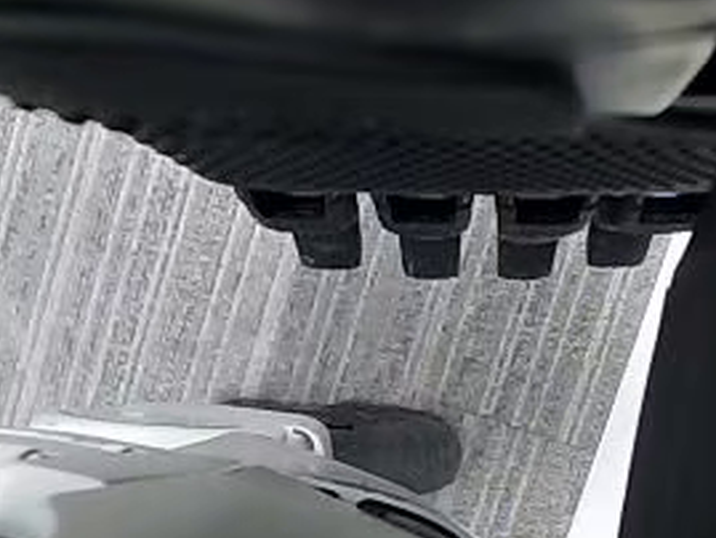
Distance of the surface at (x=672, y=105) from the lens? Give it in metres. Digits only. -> 0.062
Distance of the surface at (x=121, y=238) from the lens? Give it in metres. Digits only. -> 0.610
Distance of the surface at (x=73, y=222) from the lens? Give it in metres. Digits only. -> 0.612
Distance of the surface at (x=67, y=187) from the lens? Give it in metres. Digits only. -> 0.614
